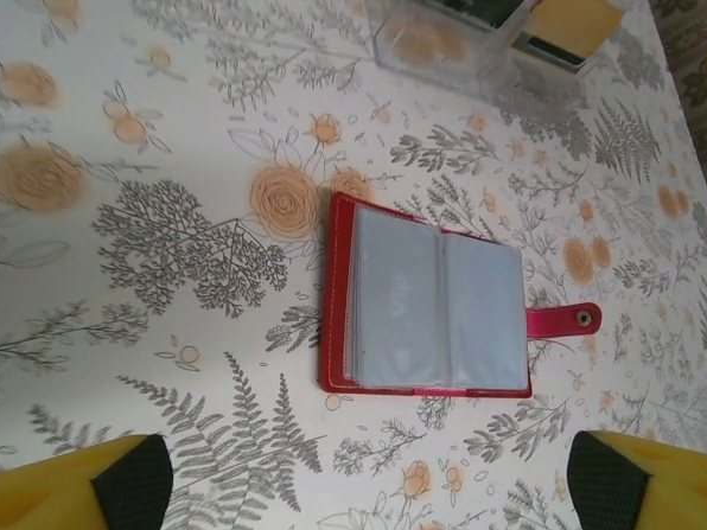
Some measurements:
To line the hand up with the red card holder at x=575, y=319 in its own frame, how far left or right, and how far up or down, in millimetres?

Right 143 mm, down 84 mm.

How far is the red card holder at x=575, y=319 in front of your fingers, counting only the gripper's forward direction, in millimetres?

200 mm.

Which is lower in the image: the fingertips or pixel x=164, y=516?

Pixel x=164, y=516.

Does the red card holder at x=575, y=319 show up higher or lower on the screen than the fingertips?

Higher.

